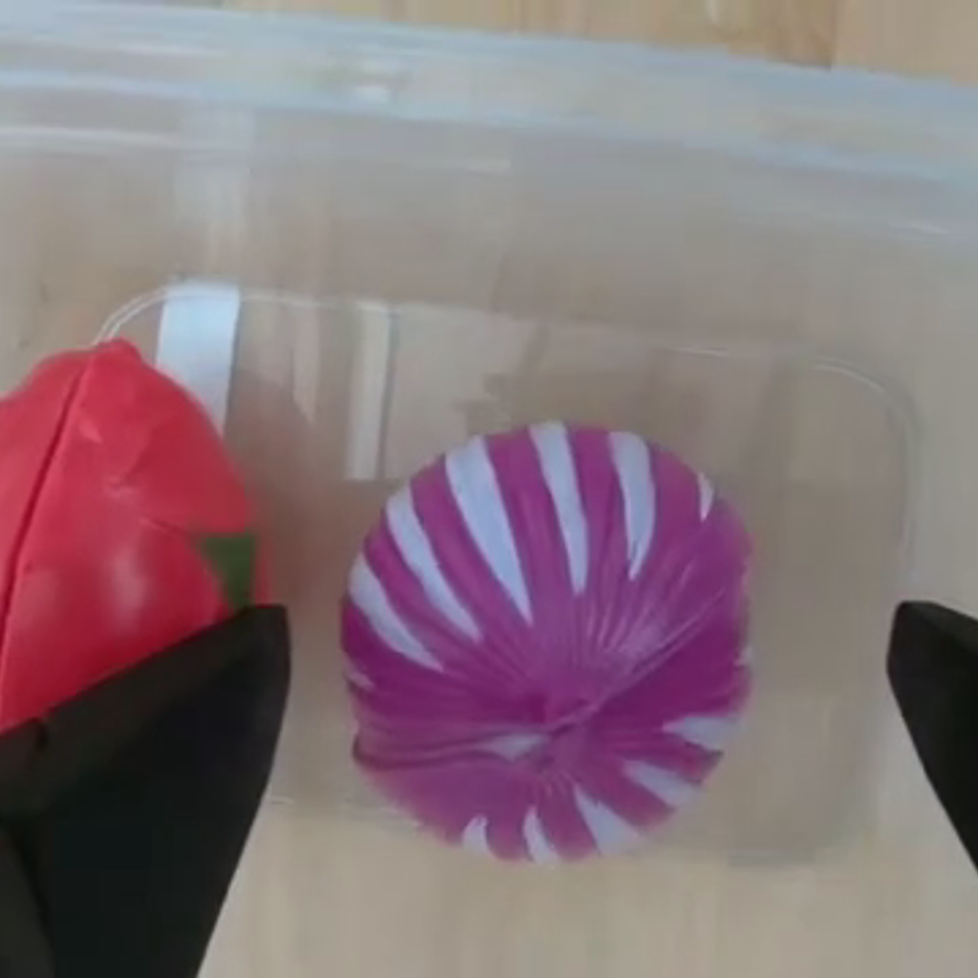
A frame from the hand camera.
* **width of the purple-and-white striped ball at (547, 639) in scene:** 5cm
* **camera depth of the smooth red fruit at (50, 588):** 10cm
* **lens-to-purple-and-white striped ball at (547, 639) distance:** 10cm
